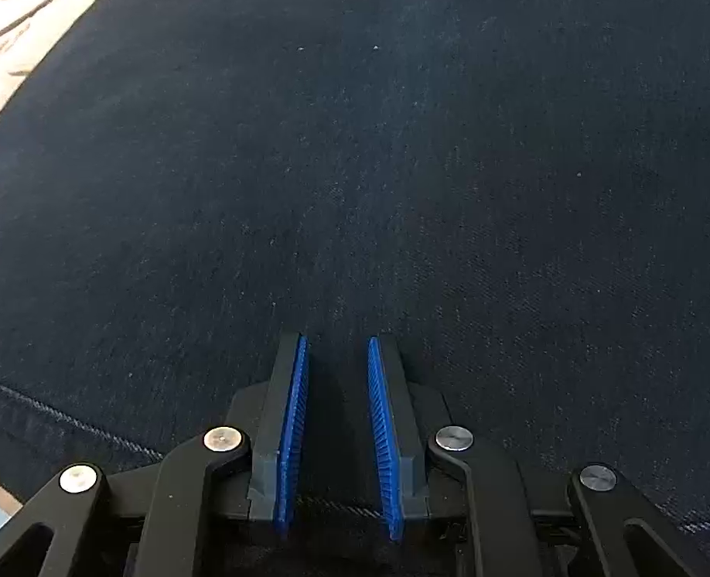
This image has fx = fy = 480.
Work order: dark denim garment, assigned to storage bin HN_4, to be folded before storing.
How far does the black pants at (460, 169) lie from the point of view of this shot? 137 mm.
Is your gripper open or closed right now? open
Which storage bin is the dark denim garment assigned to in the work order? The dark denim garment is assigned to storage bin HN_4.
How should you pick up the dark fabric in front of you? pinch a fold and lift gently
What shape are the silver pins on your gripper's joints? round
